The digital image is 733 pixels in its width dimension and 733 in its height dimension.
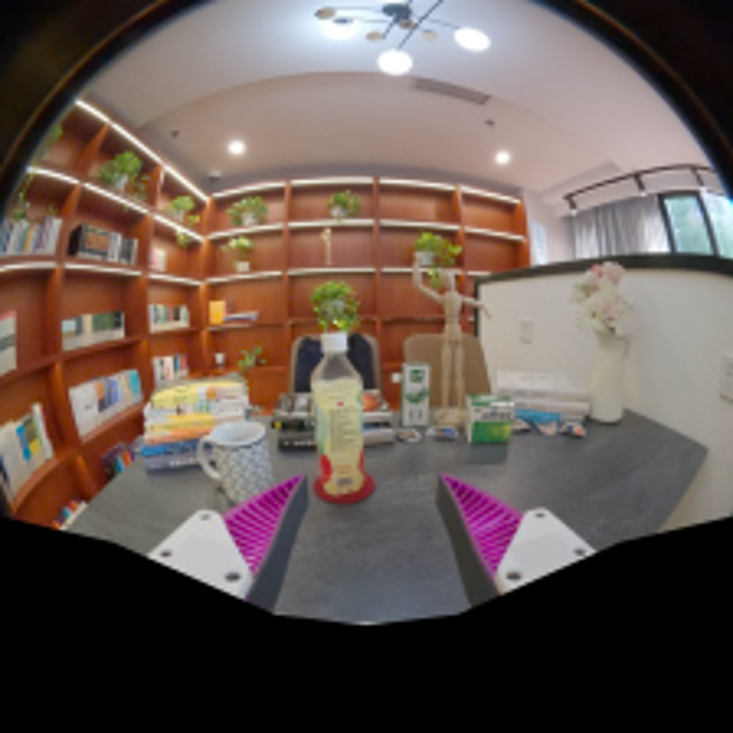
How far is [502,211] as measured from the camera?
8.345ft

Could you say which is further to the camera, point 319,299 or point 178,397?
point 319,299

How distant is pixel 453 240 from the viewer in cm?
251.6

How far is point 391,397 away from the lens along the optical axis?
2.732 meters

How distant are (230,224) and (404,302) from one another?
185.8 cm

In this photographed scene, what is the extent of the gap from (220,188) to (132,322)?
1.569 meters

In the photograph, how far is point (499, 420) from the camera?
18.90 inches

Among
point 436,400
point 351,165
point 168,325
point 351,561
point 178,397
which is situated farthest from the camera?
point 351,165

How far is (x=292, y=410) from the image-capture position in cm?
56.3

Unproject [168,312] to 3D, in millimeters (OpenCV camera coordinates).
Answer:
(-1591, -418, 1839)

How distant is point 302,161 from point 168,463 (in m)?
2.628

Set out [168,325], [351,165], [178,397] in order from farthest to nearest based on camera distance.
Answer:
1. [351,165]
2. [168,325]
3. [178,397]

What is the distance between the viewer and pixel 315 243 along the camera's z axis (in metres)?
2.410

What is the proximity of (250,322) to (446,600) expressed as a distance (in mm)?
2506

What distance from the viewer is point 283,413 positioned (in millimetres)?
544

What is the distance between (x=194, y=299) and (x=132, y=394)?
1232mm

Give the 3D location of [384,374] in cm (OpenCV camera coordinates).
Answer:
(15.1, 9.1, 267.8)

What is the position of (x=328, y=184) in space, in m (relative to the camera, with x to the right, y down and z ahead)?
(-0.364, -1.660, 2.242)

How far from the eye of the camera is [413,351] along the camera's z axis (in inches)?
47.48

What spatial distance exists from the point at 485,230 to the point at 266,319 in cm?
227.2

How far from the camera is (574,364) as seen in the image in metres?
0.784

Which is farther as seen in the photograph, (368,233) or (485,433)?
(368,233)

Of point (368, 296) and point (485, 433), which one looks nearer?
point (485, 433)
